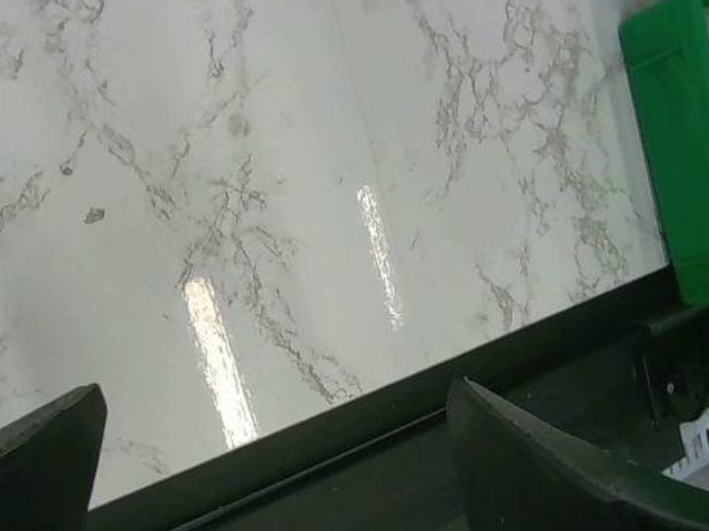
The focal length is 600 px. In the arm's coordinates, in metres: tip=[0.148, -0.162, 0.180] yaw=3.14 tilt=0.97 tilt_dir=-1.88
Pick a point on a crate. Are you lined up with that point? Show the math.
Crate: pixel (665, 45)
Going straight down, the gripper lands at: (143, 369)
Error right in the image ≈ 0.349 m
Error up in the image ≈ 0.217 m
Image right, in the arm's axes = (cos(yaw), sin(yaw)) = (cos(3.14), sin(3.14)) = (-1.000, 0.002)
Image up, in the arm's axes = (-sin(yaw), cos(yaw)) = (-0.002, -1.000)
Move = error right × image right + error up × image up = 0.349 × (-1.000, 0.002) + 0.217 × (-0.002, -1.000) = (-0.349, -0.216) m
New position = tip + move = (0.148, -0.162) + (-0.349, -0.216) = (-0.201, -0.378) m
Distance to move = √((-0.349)² + (-0.216)²) = 0.410 m
Lined up (within 0.02 m)? 0.410 ≥ 0.02, so no
